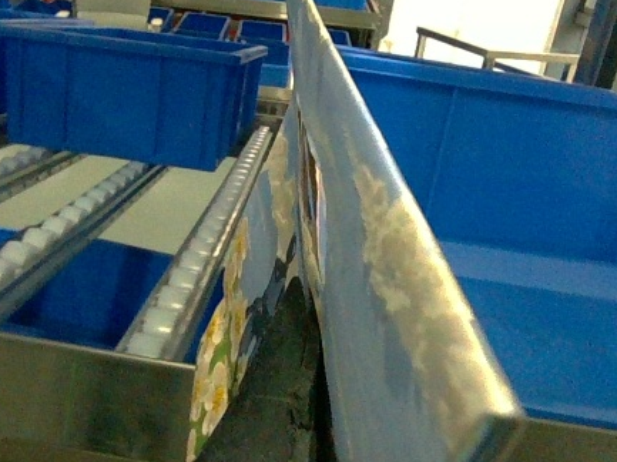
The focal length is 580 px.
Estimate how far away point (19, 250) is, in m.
0.501
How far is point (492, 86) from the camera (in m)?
0.505
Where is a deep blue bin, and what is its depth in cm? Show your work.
Location: (171, 123)
Opposite edges: (8, 90), (234, 108)
Size in the image = √((234 - 8)² + (108 - 90)²) = 227 px
Physical size ≈ 32.0 cm
Depth = focal length · physical size / size in the image = 580 · 32.0 / 227 = 81.8 cm
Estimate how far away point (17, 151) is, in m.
0.801
